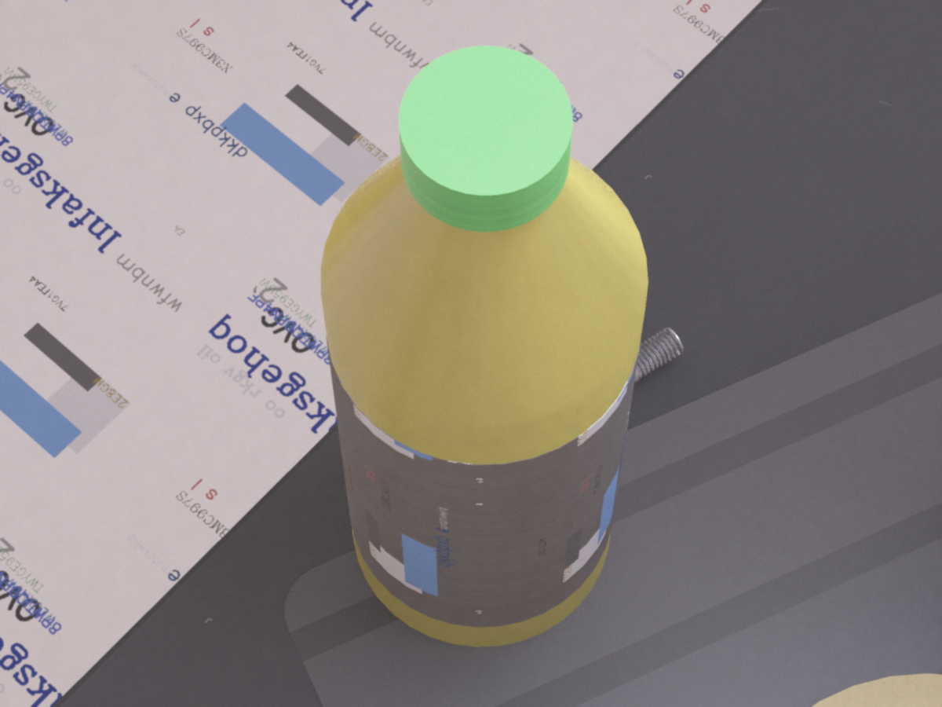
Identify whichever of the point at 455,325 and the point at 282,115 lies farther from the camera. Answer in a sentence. Comparing how far the point at 455,325 and the point at 282,115 are from the camera, the farther is the point at 282,115.
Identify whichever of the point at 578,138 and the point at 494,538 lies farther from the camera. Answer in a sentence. Comparing how far the point at 578,138 and the point at 494,538 are from the camera, the farther is the point at 578,138.
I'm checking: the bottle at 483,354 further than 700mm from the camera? No
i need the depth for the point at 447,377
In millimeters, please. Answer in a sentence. The camera sees the point at 447,377 at a depth of 424mm.
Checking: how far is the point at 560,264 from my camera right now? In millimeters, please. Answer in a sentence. The distance between the lens and the point at 560,264 is 414mm.
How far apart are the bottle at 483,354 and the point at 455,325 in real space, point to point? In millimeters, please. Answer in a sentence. The bottle at 483,354 and the point at 455,325 sit about 8mm from each other.
